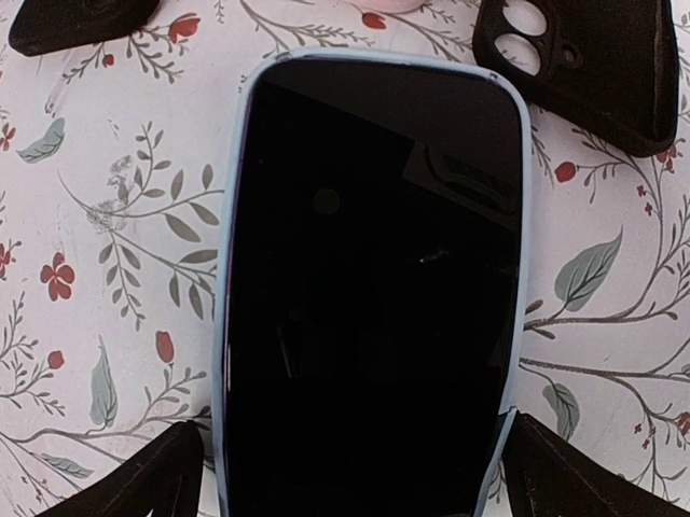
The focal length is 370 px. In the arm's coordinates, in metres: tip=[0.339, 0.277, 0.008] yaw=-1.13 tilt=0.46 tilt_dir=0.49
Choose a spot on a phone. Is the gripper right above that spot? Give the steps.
Phone: at (372, 269)
Where the gripper would land: (351, 444)
Offset right in the picture: about 0.006 m
Offset up in the picture: about 0.049 m
Picture right, in the arm's axes = (cos(yaw), sin(yaw)) = (cos(-1.13), sin(-1.13)) = (0.427, -0.904)
Picture up, in the arm's axes = (-sin(yaw), cos(yaw)) = (0.904, 0.427)
Move = offset right * picture right + offset up * picture up = 0.006 * (0.427, -0.904) + 0.049 * (0.904, 0.427) = (0.047, 0.015) m
Target = tip + move = (0.339, 0.277) + (0.047, 0.015) = (0.386, 0.292) m
Distance to move = sqrt(0.047^2 + 0.015^2) = 0.049 m
Lined up (within 0.02 m)? 0.049 >= 0.02, so no
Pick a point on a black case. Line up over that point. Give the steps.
Black case: at (70, 26)
Where the gripper would land: (351, 444)
Offset right in the picture: about -0.093 m
Offset up in the picture: about 0.135 m
Picture right, in the arm's axes = (cos(yaw), sin(yaw)) = (cos(-1.13), sin(-1.13)) = (0.427, -0.904)
Picture up, in the arm's axes = (-sin(yaw), cos(yaw)) = (0.904, 0.427)
Move = offset right * picture right + offset up * picture up = -0.093 * (0.427, -0.904) + 0.135 * (0.904, 0.427) = (0.082, 0.142) m
Target = tip + move = (0.339, 0.277) + (0.082, 0.142) = (0.421, 0.419) m
Distance to move = sqrt(0.082^2 + 0.142^2) = 0.164 m
Lined up before the move (within 0.02 m)? 0.164 >= 0.02, so no
